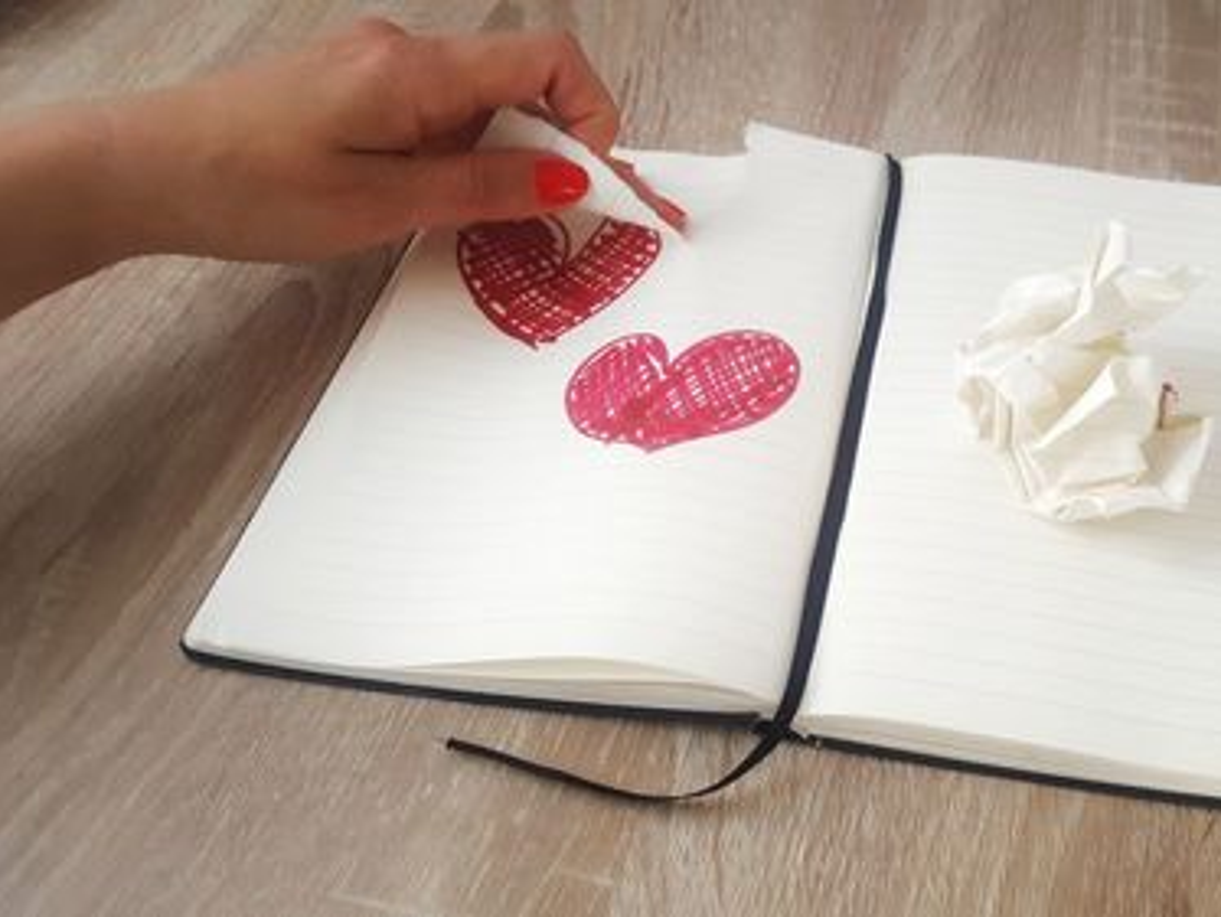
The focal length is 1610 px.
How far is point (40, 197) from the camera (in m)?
0.43
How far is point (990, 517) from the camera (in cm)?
41.4
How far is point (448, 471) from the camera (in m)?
0.42
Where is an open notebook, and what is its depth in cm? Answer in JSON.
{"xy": [922, 530], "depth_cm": 41.0}
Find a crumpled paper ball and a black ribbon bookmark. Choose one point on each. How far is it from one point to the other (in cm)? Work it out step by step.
Crumpled paper ball: at (1085, 389), depth ≈ 41.5 cm
Black ribbon bookmark: at (814, 569), depth ≈ 40.3 cm
Difference in the image plane ≈ 8.4 cm
Depth difference = 41.5 − 40.3 = 1.2 cm
Straight-line distance = √(difference in the image plane² + depth difference²) = √(8.4² + 1.2²) = 8.5 cm
